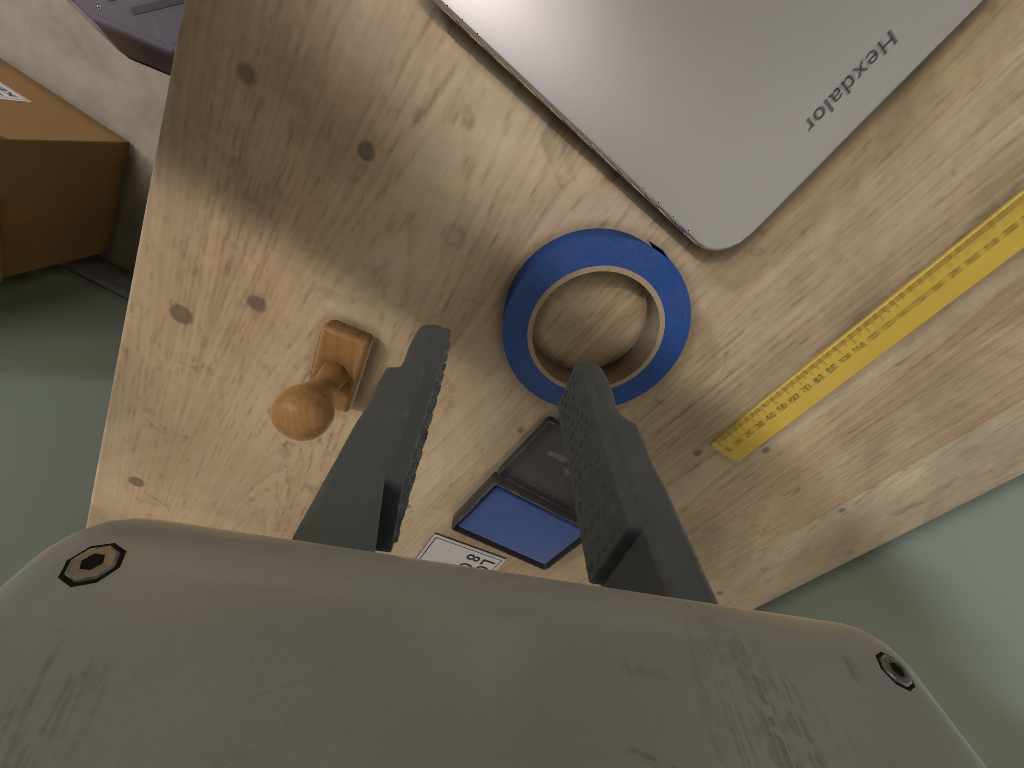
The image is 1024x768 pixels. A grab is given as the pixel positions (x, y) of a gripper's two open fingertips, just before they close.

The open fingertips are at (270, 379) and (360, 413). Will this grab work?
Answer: Yes

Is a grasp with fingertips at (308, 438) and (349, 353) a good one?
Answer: Yes

